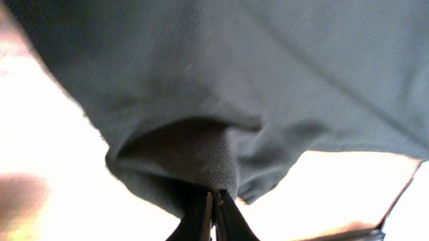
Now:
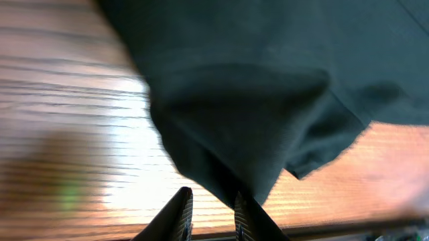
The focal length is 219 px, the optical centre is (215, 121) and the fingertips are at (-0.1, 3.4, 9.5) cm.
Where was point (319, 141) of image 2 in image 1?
[259, 172]
